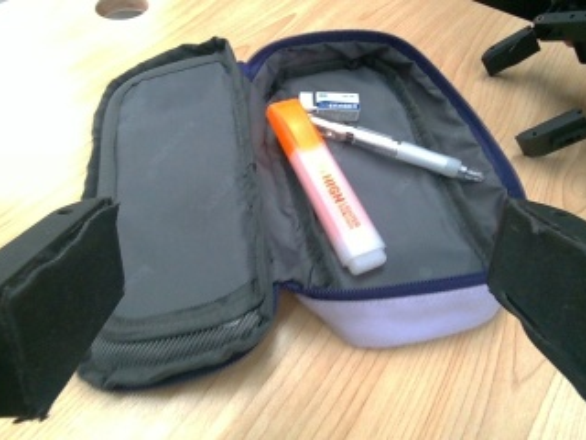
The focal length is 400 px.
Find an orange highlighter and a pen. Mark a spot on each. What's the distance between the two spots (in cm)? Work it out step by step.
Orange highlighter: at (354, 237), depth ≈ 21.3 cm
Pen: at (378, 142), depth ≈ 25.8 cm
Gap in the image plane ≈ 6.5 cm
Depth gap = 25.8 − 21.3 = 4.5 cm
Total distance = √(gap in the image plane² + depth gap²) = √(6.5² + 4.5²) = 7.9 cm
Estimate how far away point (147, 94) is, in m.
0.26
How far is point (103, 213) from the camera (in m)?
0.09
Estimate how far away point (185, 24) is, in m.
0.36
